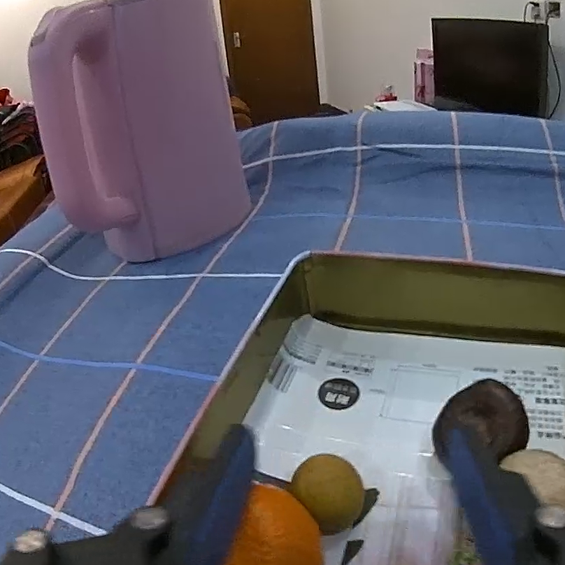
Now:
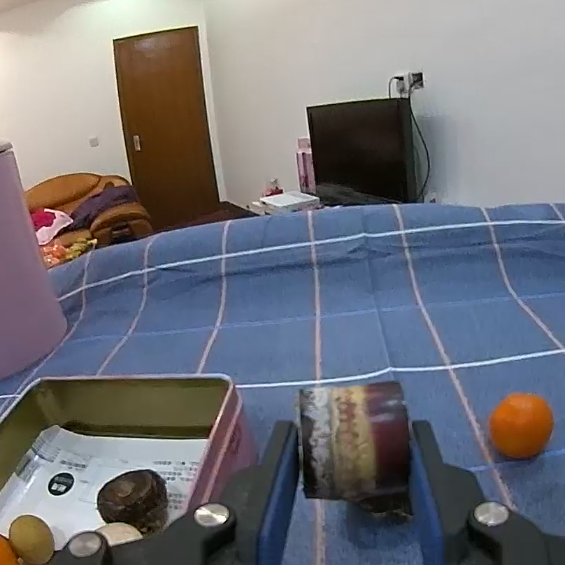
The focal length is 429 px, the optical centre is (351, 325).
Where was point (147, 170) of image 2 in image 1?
[246, 67]
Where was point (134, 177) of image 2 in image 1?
[233, 73]
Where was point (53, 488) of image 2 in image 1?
[328, 399]
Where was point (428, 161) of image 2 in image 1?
[559, 90]
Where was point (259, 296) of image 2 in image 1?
[501, 195]
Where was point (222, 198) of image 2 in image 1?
[323, 100]
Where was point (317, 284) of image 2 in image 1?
[559, 195]
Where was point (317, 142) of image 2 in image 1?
[440, 54]
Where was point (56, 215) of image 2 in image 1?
hidden
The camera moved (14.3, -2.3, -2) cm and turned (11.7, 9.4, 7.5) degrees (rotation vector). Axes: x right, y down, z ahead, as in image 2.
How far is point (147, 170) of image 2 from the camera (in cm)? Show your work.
Same point in image 1: (246, 67)
Lens distortion: too large to triangulate
Estimated depth ≈ 367.5 cm
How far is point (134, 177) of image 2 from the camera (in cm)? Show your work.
Same point in image 1: (233, 73)
Lens distortion: too large to triangulate
Estimated depth ≈ 362.1 cm
